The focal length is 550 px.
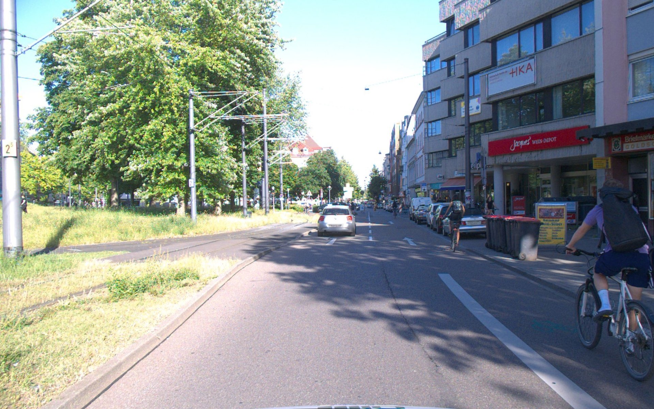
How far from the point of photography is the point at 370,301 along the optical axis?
28.8ft

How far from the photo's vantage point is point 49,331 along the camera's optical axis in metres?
6.13

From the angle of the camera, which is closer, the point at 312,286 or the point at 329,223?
the point at 312,286

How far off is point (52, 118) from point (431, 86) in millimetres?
46507

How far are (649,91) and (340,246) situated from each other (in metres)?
12.1

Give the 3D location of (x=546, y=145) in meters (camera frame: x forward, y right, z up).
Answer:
(30.99, 12.08, 3.02)

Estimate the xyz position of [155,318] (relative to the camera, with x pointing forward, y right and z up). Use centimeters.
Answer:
(687, -221, -139)

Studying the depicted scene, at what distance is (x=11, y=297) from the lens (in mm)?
9206

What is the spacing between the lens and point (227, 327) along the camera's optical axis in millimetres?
6805

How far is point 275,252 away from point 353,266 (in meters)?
4.37

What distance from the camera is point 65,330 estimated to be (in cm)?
621

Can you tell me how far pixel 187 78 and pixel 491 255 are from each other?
72.6ft

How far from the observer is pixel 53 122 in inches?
1662

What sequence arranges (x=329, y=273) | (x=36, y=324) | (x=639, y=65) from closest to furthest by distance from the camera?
(x=36, y=324)
(x=329, y=273)
(x=639, y=65)

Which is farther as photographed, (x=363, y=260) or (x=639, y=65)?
(x=639, y=65)

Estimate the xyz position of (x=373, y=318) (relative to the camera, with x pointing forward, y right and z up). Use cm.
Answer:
(736, 54, -149)

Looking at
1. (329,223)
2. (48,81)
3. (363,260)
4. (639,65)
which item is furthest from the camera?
(48,81)

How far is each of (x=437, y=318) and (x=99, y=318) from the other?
4.36 meters

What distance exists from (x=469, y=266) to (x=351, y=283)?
13.3 feet

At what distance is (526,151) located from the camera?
32.7 m

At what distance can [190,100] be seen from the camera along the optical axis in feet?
103

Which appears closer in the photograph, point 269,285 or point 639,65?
point 269,285

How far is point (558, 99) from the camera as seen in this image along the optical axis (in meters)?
31.4
